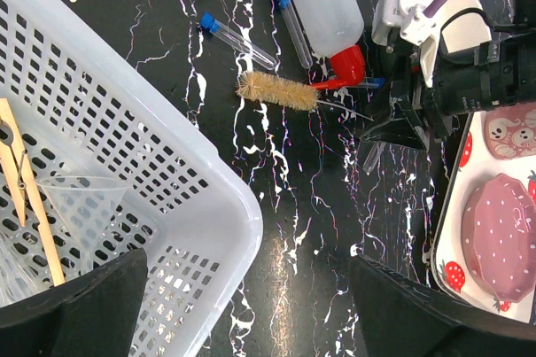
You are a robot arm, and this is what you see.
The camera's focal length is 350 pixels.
1. Should someone push the red cap seen at (347, 64) rightward, as the camera sees it, to bring it within the gripper's reach?
No
2. If the robot's rightward approach in the camera view was meant to end in line with the red cap seen at (347, 64), which error did it make, overshot or stopped short?
Stopped short
